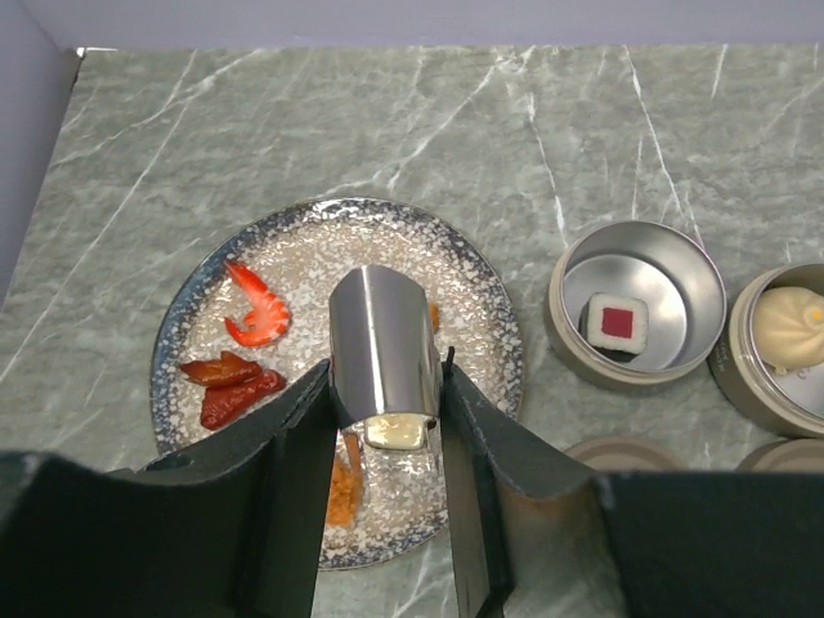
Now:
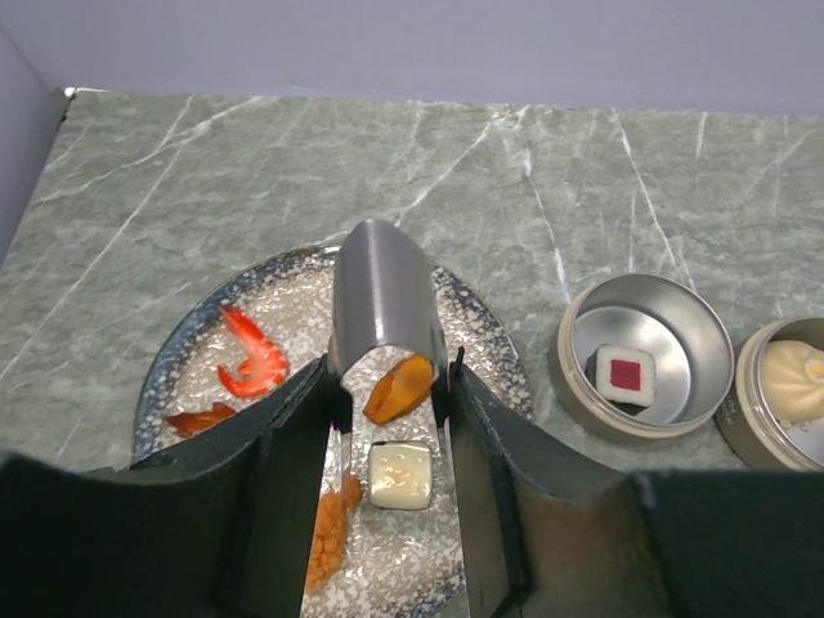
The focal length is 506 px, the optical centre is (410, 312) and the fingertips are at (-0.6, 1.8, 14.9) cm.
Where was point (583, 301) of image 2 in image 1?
[575, 252]
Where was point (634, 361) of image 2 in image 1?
[626, 309]
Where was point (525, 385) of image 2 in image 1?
[518, 333]
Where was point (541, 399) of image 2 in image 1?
[535, 347]
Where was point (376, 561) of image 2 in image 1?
[373, 496]
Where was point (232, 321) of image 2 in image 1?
[237, 275]
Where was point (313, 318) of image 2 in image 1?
[314, 270]
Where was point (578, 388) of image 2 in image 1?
[569, 339]
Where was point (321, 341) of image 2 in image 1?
[322, 293]
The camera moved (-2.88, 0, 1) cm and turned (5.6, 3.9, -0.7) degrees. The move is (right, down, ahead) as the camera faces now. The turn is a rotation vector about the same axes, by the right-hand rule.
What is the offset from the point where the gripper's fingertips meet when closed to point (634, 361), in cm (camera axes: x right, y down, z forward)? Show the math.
In image 1: (626, 309)
Lens distortion: small
With the camera's turn undone = (626, 309) rotated by (-5.6, -3.9, 0.7) degrees = (587, 360)
Shift in x = 587 - 634 = -47 px
Pixels from centre = 587 - 410 = 177 px
Depth = (focal length * move right - pixels from centre * move ahead) / shift = (506 * (-2.88) - 177 * 1) / (-47) = (-1457.28 - 177) / (-47) = -1634.28 / (-47) = 34.8 cm
Right of the camera ~ 15.6 cm
Down from the camera ~ 3.4 cm
Offset = (right, down, depth) - fingertips = (15.6, 3.4, 34.8) - (-0.6, 1.8, 14.9) = (16.2, 1.6, 19.9) cm
Between the fingers? no
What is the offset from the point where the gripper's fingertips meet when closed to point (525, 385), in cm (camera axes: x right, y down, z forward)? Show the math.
In image 1: (518, 333)
Lens distortion: small
With the camera's turn undone = (518, 333) rotated by (-5.6, -3.9, 0.7) degrees = (483, 383)
Shift in x = 483 - 525 = -42 px
Pixels from centre = 483 - 410 = 73 px
Depth = (focal length * move right - pixels from centre * move ahead) / shift = (506 * (-2.88) - 73 * 1) / (-42) = (-1457.28 - 73) / (-42) = -1530.28 / (-42) = 36.4 cm
Right of the camera = (x - centre x) * depth / focal length = (525 - 410) * 36.4 / 506 = 8.3 cm
Down from the camera = (y - centre y) * depth / focal length = (385 - 312) * 36.4 / 506 = 5.3 cm
Offset = (right, down, depth) - fingertips = (8.3, 5.3, 36.4) - (-0.6, 1.8, 14.9) = (8.9, 3.5, 21.5) cm
Between the fingers? no
